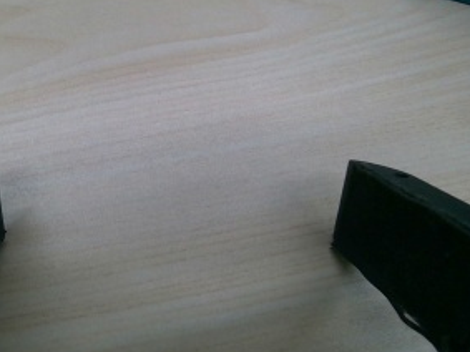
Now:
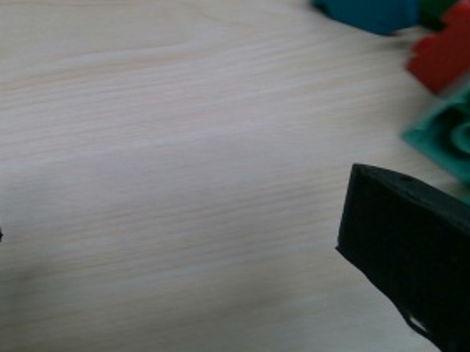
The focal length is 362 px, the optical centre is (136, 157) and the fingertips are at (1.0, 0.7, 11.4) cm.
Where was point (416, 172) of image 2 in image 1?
out of view
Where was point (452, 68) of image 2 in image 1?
out of view
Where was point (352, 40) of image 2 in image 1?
[463, 19]
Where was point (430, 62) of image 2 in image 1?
out of view
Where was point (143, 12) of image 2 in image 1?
out of view
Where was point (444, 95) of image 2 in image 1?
out of view
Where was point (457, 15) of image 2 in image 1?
out of view
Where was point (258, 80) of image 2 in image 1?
[355, 69]
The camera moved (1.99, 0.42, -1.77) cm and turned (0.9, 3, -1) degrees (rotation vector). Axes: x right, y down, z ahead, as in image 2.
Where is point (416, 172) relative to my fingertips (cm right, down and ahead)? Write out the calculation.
Same point in image 1: out of view, so can't triangulate
Estimated depth ≈ 12.8 cm
Right of the camera = (x − centre x) × depth ÷ focal length = (416 − 136) × 12.8 ÷ 362 = 9.9 cm
Down from the camera = (y − centre y) × depth ÷ focal length = (172 − 157) × 12.8 ÷ 362 = 0.5 cm
Offset = (right, down, depth) − fingertips = (9.9, 0.5, 12.8) − (1.0, 0.7, 11.4) = (8.9, -0.2, 1.4) cm
Between the fingers? no
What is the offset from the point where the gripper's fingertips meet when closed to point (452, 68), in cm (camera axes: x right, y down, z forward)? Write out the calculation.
Same point in image 1: out of view, so can't triangulate
Estimated depth ≈ 13.6 cm
Right of the camera = (x − centre x) × depth ÷ focal length = (452 − 136) × 13.6 ÷ 362 = 11.9 cm
Down from the camera = (y − centre y) × depth ÷ focal length = (68 − 157) × 13.6 ÷ 362 = -3.3 cm
Offset = (right, down, depth) − fingertips = (11.9, -3.3, 13.6) − (1.0, 0.7, 11.4) = (10.9, -4.0, 2.2) cm
Between the fingers? no
